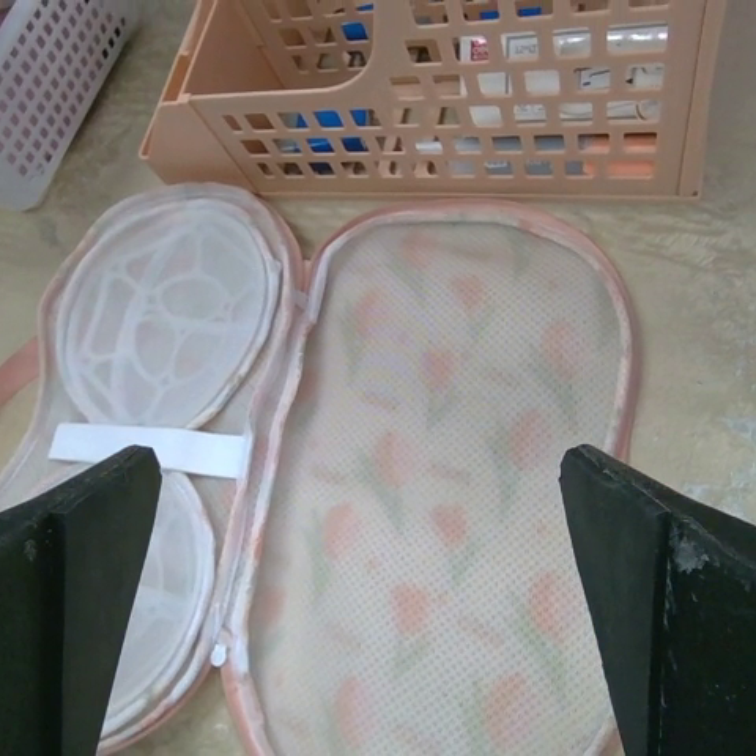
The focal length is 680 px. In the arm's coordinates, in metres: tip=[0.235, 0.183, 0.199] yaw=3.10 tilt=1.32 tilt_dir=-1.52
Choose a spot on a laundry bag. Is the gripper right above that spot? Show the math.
Laundry bag: pixel (359, 392)
Going straight down, the gripper lands at: (496, 574)
Error right in the picture ~ -0.064 m
Error up in the picture ~ 0.097 m
Picture right, in the arm's axes = (cos(yaw), sin(yaw)) = (cos(3.10), sin(3.10)) = (-0.999, 0.042)
Picture up, in the arm's axes = (-sin(yaw), cos(yaw)) = (-0.042, -0.999)
Move = error right * picture right + error up * picture up = -0.064 * (-0.999, 0.042) + 0.097 * (-0.042, -0.999) = (0.060, -0.100) m
Target = tip + move = (0.235, 0.183) + (0.060, -0.100) = (0.295, 0.083) m
Distance to move = sqrt(0.060**2 + (-0.100)**2) = 0.117 m
Lined up (within 0.02 m)? 0.117 >= 0.02, so no
